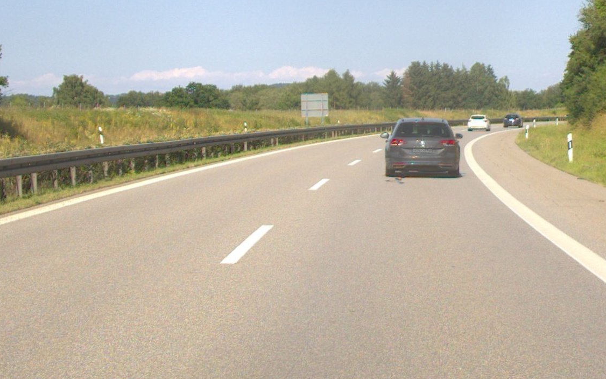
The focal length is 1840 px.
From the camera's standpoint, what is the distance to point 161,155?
155 ft

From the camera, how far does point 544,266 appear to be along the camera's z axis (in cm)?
1820

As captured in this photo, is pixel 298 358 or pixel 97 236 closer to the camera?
pixel 298 358

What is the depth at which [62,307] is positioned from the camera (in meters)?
14.3

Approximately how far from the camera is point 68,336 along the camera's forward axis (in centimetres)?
1259

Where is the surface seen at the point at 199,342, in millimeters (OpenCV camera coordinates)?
(-676, 992, 12183)

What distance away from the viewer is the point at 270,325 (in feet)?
43.0

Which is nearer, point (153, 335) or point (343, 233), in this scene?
point (153, 335)

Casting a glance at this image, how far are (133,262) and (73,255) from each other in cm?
107

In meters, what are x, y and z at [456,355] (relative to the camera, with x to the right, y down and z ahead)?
(0.96, 1.03, 11.55)

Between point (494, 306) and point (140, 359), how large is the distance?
4036 millimetres

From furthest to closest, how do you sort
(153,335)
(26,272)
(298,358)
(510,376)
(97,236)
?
(97,236)
(26,272)
(153,335)
(298,358)
(510,376)

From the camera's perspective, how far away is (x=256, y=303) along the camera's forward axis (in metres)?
14.6

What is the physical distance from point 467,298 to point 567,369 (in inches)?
166

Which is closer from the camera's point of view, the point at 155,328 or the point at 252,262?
the point at 155,328

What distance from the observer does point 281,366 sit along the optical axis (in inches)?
433

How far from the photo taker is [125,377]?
34.9ft

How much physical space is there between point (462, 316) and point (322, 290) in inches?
90.8

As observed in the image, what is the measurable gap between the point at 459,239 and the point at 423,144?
2003 cm

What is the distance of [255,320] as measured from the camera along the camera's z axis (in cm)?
1350

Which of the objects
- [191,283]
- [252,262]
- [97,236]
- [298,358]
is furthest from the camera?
[97,236]

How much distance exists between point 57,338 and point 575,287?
5.42m

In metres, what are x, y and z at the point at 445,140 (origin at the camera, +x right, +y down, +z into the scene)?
(3.23, -1.09, 41.69)
